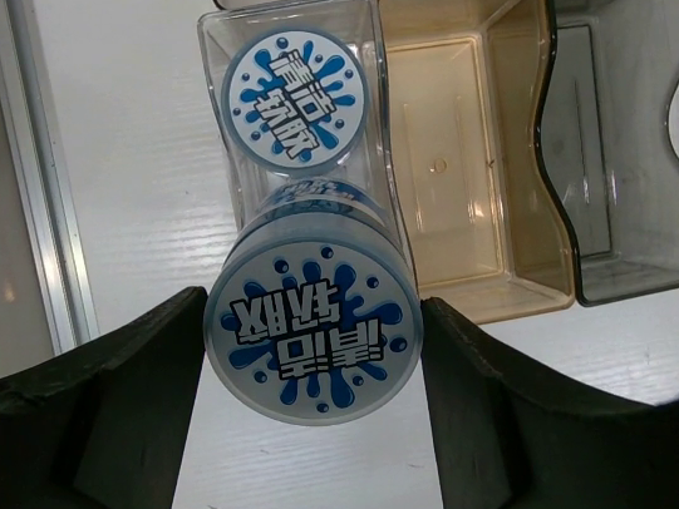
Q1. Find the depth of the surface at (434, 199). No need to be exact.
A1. Looks like 30 centimetres.

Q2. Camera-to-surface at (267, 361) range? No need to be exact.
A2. I'd say 13 centimetres.

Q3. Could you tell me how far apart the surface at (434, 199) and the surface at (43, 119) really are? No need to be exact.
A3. Best guess: 24 centimetres.

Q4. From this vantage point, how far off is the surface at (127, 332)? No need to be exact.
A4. I'd estimate 11 centimetres.

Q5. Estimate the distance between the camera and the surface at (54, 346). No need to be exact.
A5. Roughly 30 centimetres.

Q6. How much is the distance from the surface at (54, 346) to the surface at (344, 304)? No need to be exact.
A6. My estimate is 25 centimetres.

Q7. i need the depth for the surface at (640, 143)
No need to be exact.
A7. The camera is 29 centimetres from the surface at (640, 143).

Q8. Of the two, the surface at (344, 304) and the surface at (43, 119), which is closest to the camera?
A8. Should be the surface at (344, 304).

